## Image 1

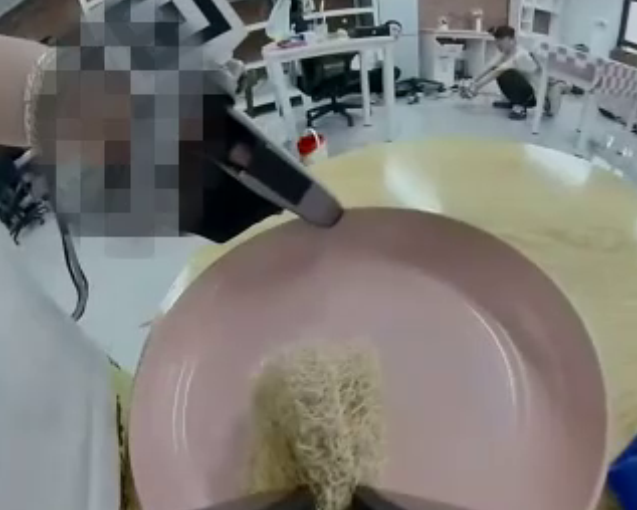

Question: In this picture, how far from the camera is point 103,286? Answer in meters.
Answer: 1.81

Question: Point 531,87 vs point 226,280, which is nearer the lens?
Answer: point 226,280

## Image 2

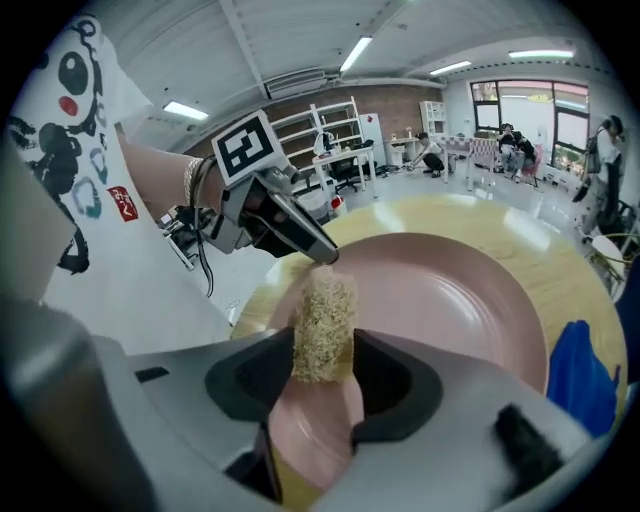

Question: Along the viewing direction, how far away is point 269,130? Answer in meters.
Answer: 0.12

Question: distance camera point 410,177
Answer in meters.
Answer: 2.70

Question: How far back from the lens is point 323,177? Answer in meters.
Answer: 1.98

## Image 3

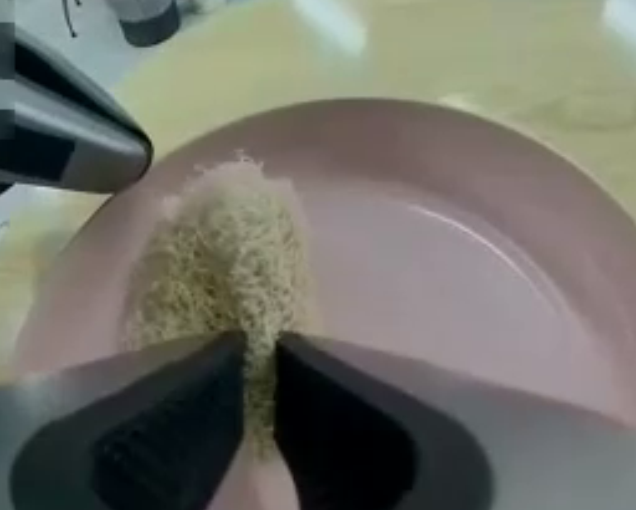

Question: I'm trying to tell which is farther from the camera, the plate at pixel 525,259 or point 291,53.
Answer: point 291,53

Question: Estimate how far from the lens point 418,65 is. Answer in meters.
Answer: 0.23

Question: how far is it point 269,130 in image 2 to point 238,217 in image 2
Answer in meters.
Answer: 0.10

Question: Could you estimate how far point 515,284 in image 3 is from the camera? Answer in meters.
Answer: 0.17

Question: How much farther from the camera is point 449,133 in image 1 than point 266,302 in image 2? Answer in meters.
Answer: 2.34

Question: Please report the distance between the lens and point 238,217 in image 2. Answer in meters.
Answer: 0.15

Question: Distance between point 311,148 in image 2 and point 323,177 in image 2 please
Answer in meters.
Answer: 2.06

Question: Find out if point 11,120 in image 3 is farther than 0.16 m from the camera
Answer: No

